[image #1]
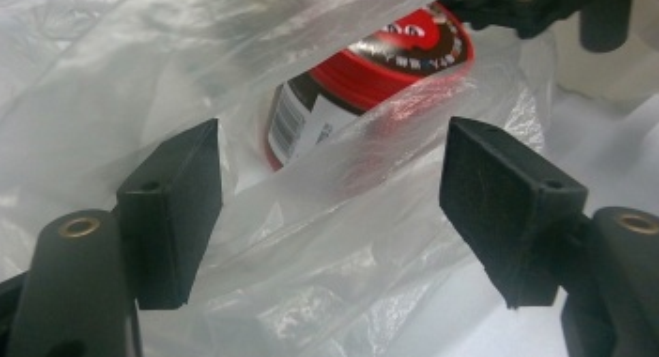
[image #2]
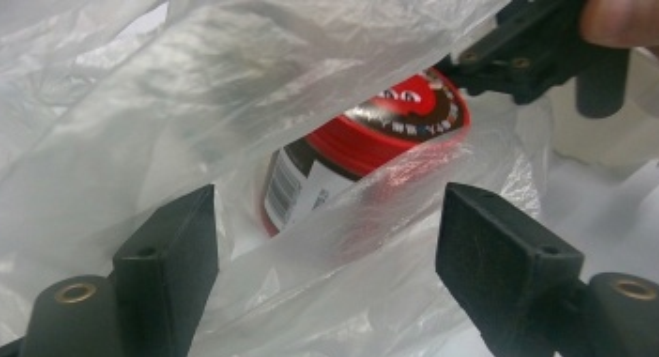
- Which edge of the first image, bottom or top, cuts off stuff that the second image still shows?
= top
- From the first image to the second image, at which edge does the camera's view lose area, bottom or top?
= bottom
